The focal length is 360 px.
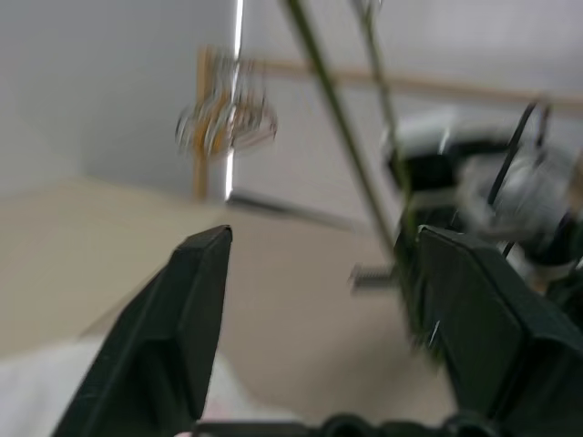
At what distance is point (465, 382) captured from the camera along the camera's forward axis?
0.075 m

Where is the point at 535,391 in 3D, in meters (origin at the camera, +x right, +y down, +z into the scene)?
(0.045, 0.032, 0.064)

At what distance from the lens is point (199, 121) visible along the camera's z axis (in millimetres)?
716

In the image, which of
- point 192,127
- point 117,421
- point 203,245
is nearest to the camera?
point 117,421

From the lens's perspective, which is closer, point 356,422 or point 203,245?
point 356,422

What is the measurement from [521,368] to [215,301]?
6.2 cm

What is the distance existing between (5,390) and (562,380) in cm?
37.2

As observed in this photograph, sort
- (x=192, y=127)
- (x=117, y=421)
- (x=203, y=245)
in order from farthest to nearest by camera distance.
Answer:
(x=192, y=127) > (x=203, y=245) > (x=117, y=421)

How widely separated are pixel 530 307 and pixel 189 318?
0.062 metres

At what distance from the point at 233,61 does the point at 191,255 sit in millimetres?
792

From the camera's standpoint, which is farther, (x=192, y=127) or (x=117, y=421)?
(x=192, y=127)

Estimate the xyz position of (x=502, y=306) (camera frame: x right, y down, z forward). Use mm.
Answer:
(39, 16, 65)

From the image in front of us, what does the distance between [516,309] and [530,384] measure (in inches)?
0.58

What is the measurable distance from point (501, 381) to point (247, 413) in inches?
10.63

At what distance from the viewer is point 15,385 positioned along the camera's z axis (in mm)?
288

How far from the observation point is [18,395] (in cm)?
27.9

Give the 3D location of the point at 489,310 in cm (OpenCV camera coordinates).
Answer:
(3.8, 1.8, 6.8)

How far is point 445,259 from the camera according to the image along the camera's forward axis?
0.087 m

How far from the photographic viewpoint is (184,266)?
7.3cm

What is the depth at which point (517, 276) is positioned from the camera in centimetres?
7.1

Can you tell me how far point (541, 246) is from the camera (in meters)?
0.276

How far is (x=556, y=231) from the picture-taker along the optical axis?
0.949ft
